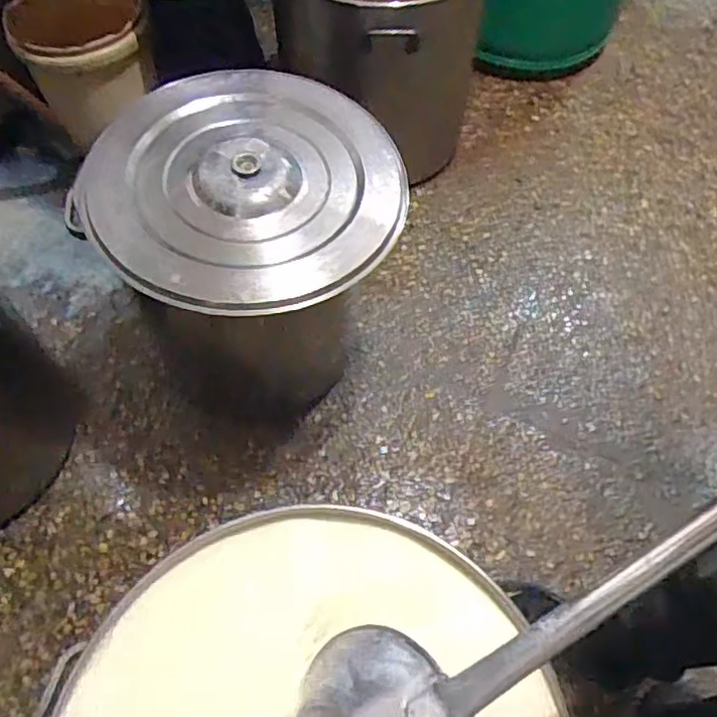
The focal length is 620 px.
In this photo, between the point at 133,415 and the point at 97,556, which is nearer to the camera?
the point at 97,556

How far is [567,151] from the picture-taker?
169.9 cm

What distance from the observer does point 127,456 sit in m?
1.249

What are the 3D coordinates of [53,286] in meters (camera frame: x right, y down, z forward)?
(-0.728, -0.172, 1.488)

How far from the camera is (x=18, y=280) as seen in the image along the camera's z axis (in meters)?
1.500

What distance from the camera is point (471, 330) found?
142.0cm

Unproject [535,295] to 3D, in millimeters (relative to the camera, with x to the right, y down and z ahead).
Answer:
(417, -149, 1471)

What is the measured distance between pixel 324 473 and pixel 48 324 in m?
0.735

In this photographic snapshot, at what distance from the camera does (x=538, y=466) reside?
49.29 inches

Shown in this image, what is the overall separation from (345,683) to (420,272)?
3.560ft

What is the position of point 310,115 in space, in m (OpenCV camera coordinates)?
(-0.080, -0.408, 1.045)

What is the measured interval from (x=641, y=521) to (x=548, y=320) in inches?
18.93

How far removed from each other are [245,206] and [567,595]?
86.9 centimetres

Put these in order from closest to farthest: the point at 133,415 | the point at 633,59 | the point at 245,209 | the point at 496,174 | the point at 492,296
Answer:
the point at 245,209 → the point at 133,415 → the point at 492,296 → the point at 496,174 → the point at 633,59

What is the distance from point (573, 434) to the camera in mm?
1290

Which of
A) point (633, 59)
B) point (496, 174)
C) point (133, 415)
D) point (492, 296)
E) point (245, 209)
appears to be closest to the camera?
point (245, 209)

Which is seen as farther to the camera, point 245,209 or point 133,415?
point 133,415

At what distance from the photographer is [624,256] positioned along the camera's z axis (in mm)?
1530

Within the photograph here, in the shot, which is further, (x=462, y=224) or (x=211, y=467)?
(x=462, y=224)

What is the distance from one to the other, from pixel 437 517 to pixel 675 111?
1.390 meters

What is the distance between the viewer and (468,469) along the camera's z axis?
1251 mm

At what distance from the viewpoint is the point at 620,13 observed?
195.1cm

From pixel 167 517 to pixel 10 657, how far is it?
34.4 centimetres
